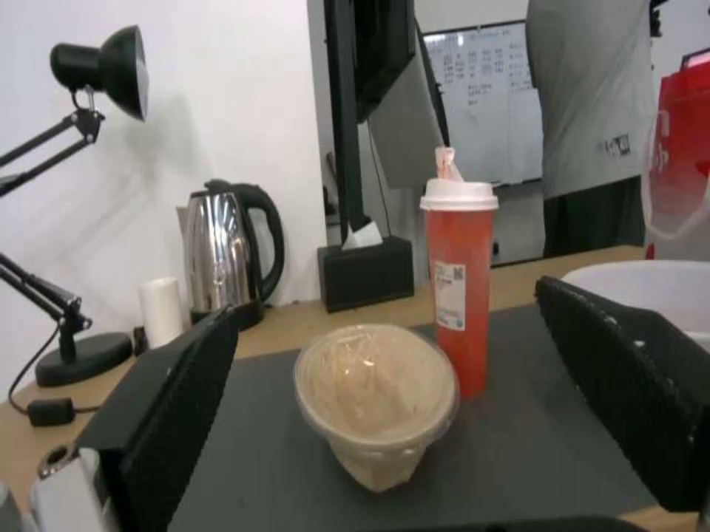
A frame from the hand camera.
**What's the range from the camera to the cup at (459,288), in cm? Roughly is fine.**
~40 centimeters

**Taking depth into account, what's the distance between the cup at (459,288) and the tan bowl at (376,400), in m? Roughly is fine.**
~0.13 meters

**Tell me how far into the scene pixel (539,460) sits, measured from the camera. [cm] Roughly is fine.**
~33 centimeters

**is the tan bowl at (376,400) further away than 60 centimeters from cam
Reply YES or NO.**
NO

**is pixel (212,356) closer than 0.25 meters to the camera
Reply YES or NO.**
YES

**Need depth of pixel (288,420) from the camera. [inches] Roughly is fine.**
~17 inches

